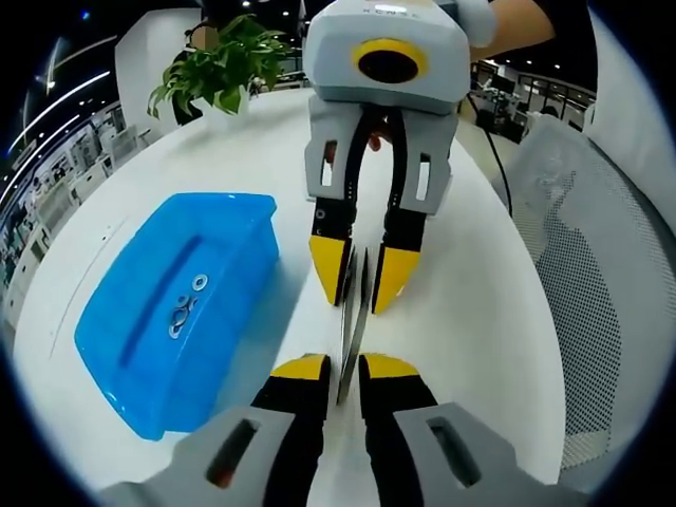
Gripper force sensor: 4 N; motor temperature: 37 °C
From the camera, how far is the spot at pixel x=469, y=317, in centimetres? Format: JSON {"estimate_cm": 13.7}
ok so the tweezers at pixel x=350, y=317 and the spot at pixel x=375, y=121, which one is further away from the camera in this shot
Format: JSON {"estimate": "tweezers at pixel x=350, y=317"}
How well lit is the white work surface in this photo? Brightly lit
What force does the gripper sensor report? The gripper force sensor reports 4 N.
Compared with the container at pixel x=227, y=222, is the washers at pixel x=183, y=313 closer to the camera? Format: JSON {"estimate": true}
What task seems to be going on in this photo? A thin, two-pronged metal tool seems to be passed between two grippers.
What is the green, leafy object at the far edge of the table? It is a potted plant.
the spot at pixel x=325, y=264 vs the spot at pixel x=465, y=255, which is further away
Format: JSON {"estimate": "spot at pixel x=465, y=255"}
